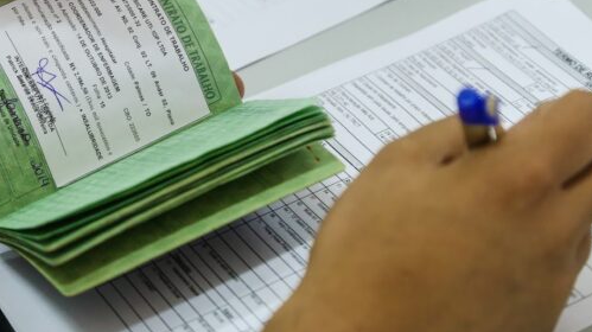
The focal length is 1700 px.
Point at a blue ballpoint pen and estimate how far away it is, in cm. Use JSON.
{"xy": [478, 117], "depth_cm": 74.0}
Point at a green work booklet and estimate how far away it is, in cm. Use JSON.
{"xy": [109, 121], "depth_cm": 86.5}
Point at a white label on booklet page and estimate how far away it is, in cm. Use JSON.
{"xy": [94, 69], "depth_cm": 86.6}
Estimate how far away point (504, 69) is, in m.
0.944
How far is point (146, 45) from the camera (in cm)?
87.1
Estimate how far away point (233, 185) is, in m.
0.839
